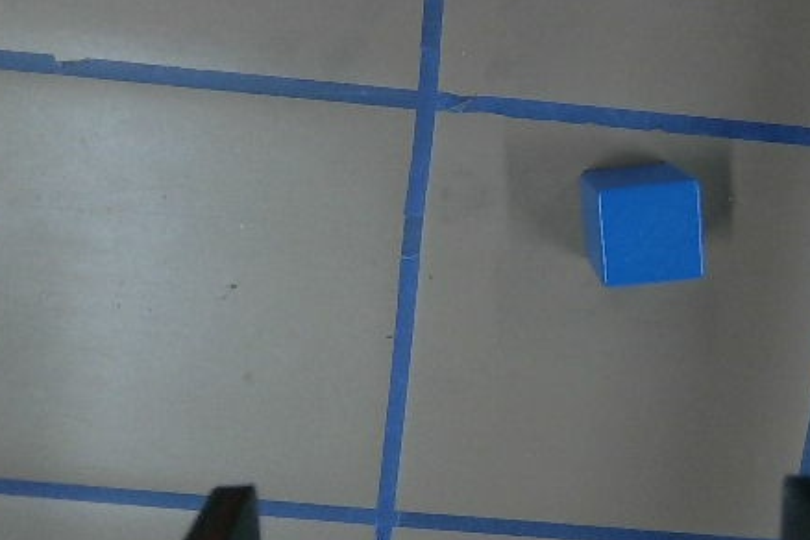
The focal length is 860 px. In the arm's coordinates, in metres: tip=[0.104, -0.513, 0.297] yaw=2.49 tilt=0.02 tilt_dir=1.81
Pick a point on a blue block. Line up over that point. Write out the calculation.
Blue block: pixel (642, 213)
Spot straight below the gripper: (465, 229)
Gap right in the image: about 0.082 m
Gap up in the image: about 0.014 m
Image right, in the arm's axes = (cos(yaw), sin(yaw)) = (cos(2.49), sin(2.49)) = (-0.795, 0.606)
Image up, in the arm's axes = (-sin(yaw), cos(yaw)) = (-0.606, -0.795)
Move = gap right * image right + gap up * image up = 0.082 * (-0.795, 0.606) + 0.014 * (-0.606, -0.795) = (-0.074, 0.039) m
Target = tip + move = (0.104, -0.513) + (-0.074, 0.039) = (0.030, -0.474) m
Distance to move = sqrt((-0.074)^2 + 0.039^2) = 0.084 m
Lined up before the move (within 0.02 m)? 0.084 >= 0.02, so no
